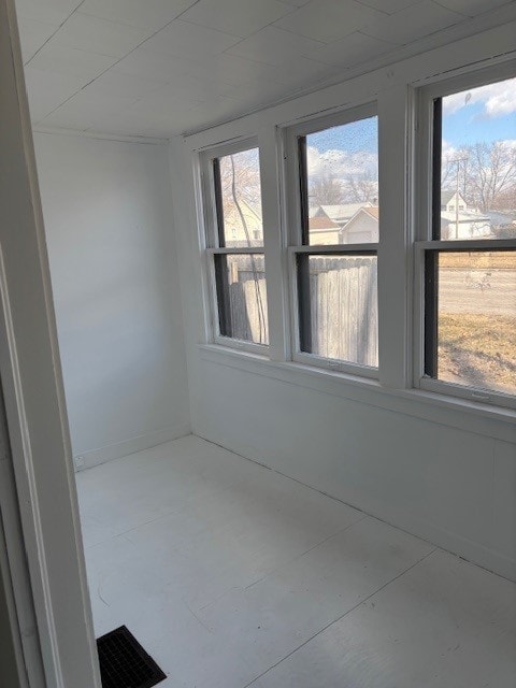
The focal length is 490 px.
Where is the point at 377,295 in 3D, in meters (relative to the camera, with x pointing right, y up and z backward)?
(0.62, 0.25, -2.57)

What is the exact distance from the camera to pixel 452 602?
209cm

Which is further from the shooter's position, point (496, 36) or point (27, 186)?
point (496, 36)

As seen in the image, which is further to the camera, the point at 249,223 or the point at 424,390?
the point at 249,223

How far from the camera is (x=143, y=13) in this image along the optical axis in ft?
5.55

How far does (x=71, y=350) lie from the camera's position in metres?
3.46

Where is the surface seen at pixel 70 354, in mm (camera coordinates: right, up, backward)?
(-1312, -71, -3455)

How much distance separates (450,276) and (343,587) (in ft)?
4.93

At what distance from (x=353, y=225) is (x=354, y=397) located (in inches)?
37.0

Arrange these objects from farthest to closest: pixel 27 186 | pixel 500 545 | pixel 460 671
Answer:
1. pixel 500 545
2. pixel 460 671
3. pixel 27 186

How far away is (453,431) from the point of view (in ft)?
7.61

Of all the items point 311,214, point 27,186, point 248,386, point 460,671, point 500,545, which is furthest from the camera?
point 248,386

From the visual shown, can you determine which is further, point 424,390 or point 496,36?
point 424,390

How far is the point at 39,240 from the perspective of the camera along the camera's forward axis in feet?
2.41

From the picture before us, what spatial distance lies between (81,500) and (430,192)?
272cm

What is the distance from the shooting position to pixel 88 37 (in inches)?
73.0

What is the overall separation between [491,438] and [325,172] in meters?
1.65

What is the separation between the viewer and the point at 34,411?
29.3 inches

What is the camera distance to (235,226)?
347 centimetres

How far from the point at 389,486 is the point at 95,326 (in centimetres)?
225

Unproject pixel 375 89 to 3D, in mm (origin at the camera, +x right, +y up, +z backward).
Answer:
(558, 1205, -2342)

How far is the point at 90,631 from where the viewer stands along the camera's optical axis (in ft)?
2.86

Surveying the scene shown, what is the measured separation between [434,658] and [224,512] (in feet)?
4.52
